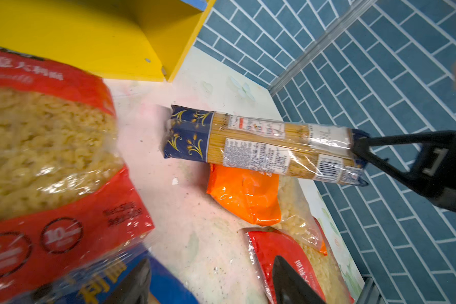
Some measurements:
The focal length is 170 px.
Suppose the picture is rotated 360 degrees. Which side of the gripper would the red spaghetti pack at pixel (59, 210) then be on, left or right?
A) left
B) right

A

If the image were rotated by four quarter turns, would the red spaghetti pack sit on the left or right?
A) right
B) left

B

